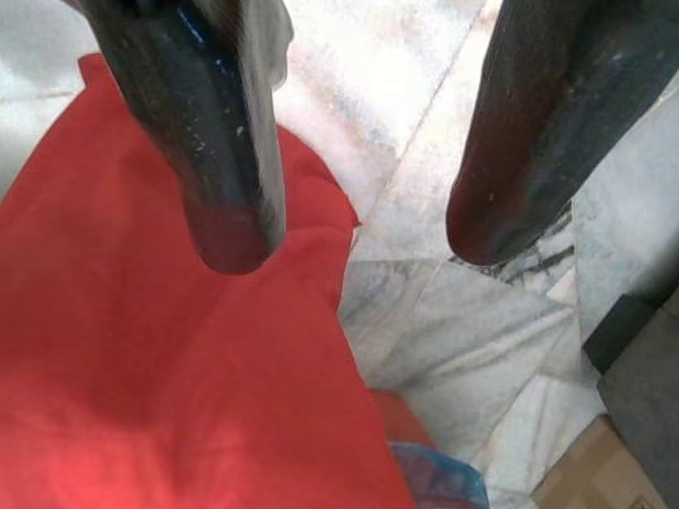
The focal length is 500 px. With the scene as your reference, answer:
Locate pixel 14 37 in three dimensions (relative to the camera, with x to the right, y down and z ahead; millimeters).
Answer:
(-354, -237, 524)

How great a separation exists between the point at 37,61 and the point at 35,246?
0.358 metres

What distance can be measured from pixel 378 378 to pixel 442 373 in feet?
0.372

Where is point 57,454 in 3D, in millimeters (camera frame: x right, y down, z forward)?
(-119, 84, 206)

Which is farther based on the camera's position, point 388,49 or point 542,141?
point 388,49

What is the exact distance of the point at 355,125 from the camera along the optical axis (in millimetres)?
637

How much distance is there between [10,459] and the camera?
0.199 meters

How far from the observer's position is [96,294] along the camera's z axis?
0.901 ft

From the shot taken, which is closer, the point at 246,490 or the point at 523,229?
the point at 523,229

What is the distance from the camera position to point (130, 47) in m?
0.052

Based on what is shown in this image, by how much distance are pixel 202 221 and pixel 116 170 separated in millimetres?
342

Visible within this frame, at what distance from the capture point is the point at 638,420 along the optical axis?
742 mm

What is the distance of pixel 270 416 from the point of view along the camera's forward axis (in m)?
0.286

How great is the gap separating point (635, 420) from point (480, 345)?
24.4 cm

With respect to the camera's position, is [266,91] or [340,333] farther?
[340,333]

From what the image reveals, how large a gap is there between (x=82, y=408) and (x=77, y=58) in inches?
18.56

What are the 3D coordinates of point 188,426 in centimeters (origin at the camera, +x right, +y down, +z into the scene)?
(-7.5, 8.6, 24.5)

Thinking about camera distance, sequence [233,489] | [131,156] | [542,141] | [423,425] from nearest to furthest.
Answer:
1. [542,141]
2. [233,489]
3. [131,156]
4. [423,425]

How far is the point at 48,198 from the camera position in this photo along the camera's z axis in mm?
346

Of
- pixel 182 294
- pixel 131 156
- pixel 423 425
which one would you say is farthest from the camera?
pixel 423 425

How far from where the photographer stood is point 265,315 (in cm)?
35.6

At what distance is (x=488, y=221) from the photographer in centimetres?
8.7
